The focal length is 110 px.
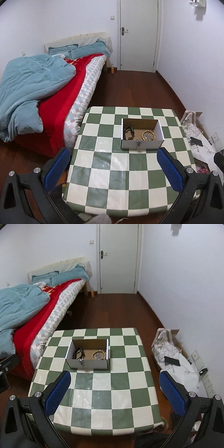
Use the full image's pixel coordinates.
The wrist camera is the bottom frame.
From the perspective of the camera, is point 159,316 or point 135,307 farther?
point 135,307

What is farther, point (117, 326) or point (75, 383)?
point (117, 326)

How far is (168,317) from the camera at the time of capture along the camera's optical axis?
1.193 meters

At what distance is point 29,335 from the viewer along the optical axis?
55.9cm

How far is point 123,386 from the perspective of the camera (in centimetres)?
39.8

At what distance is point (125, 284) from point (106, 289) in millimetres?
466

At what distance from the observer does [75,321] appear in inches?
60.54

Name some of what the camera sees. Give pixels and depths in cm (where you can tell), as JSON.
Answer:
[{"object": "wooden bead bracelet", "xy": [99, 356]}, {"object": "power strip", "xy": [208, 382]}, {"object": "closed white door", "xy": [119, 258], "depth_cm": 183.7}, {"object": "black phone", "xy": [172, 361], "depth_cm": 75.7}, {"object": "silver chain", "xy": [81, 361]}, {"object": "green-and-white checked table", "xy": [124, 384], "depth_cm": 40.4}]

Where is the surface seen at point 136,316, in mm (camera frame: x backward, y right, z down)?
(-1635, 386, -306)

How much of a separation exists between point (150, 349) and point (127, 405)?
2.897 ft

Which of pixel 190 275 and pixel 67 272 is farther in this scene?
pixel 67 272

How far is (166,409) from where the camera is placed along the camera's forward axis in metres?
0.627

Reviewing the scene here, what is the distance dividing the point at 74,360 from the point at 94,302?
179.1cm

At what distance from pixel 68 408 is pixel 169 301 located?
1375 millimetres

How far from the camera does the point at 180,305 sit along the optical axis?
0.911 metres

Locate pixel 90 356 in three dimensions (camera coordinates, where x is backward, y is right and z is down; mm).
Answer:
(-511, -107, 101)

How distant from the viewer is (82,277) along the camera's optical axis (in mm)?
1753

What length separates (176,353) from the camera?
2.674ft
